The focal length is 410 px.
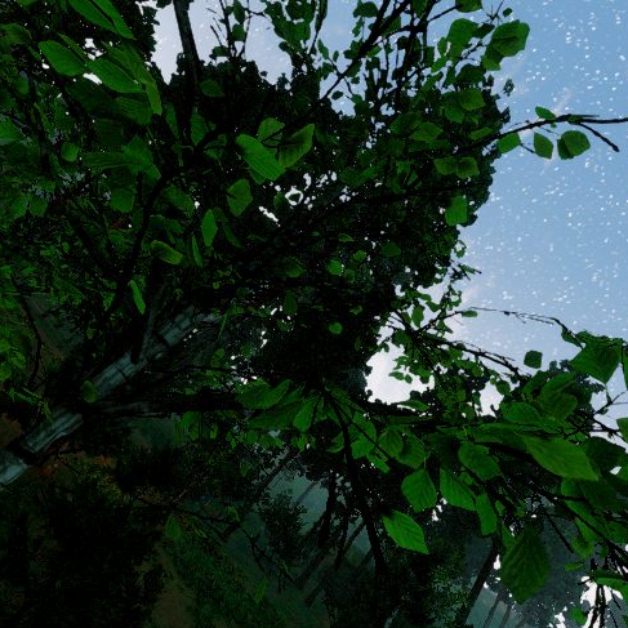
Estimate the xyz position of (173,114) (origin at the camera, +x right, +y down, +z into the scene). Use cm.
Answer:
(-89, -126, 267)

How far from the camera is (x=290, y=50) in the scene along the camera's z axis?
7.47m

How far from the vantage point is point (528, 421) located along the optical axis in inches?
134

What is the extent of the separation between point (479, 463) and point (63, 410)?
4.26m

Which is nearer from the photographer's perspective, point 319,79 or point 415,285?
point 319,79

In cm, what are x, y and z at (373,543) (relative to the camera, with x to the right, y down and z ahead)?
(19, 73, 127)

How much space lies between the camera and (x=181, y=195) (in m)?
3.63

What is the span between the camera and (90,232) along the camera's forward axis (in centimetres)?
661

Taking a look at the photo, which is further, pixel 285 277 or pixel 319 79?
pixel 319 79

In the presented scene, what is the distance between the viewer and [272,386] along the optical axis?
36.4 metres

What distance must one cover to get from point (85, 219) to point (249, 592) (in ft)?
102

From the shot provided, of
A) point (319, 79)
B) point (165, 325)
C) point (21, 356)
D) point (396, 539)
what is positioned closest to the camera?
point (396, 539)

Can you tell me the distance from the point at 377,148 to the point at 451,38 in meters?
1.07

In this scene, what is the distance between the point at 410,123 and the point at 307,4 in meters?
1.76

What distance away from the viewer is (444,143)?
4022mm

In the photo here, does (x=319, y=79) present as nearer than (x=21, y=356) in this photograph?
No

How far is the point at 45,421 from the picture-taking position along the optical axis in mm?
4360

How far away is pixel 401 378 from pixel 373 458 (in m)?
7.85

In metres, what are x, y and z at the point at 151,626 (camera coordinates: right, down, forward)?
(-6.58, 12.68, 16.28)

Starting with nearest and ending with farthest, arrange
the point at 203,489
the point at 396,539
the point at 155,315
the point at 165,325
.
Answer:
1. the point at 396,539
2. the point at 155,315
3. the point at 165,325
4. the point at 203,489

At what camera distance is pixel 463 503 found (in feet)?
5.98

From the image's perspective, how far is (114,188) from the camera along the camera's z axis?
14.4ft

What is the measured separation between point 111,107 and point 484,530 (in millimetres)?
3861
